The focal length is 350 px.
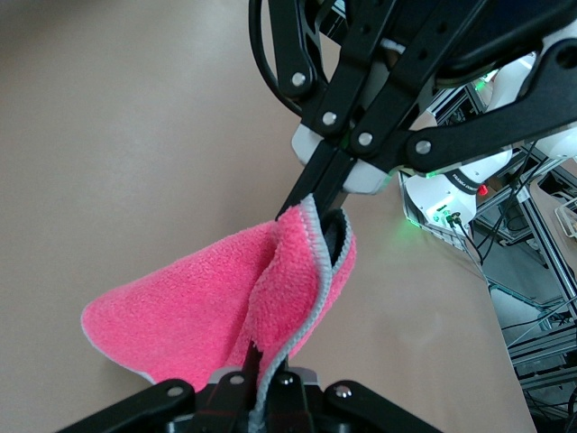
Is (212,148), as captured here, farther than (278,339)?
Yes

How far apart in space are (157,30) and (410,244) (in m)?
0.763

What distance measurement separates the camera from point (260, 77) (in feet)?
2.960

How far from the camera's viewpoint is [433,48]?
129mm

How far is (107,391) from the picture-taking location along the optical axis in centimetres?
36.4

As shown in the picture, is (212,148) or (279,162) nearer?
(212,148)

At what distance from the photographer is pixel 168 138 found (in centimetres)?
61.1

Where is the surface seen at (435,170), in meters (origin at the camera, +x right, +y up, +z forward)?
(0.056, 0.020, 0.135)

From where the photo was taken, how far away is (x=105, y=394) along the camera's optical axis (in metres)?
0.361

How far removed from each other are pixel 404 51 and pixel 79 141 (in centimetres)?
52.5

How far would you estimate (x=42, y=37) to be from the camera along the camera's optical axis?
589 millimetres

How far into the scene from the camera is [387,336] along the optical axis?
0.619m

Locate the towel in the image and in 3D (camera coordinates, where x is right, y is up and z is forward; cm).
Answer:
(199, 316), at (-5.3, -5.5, 20.0)

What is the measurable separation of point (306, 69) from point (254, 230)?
3.08 inches

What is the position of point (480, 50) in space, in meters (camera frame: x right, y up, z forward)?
(0.070, 0.063, 0.128)

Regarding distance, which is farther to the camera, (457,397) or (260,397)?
(457,397)

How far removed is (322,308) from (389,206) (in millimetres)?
771

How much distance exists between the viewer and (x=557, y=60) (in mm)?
116
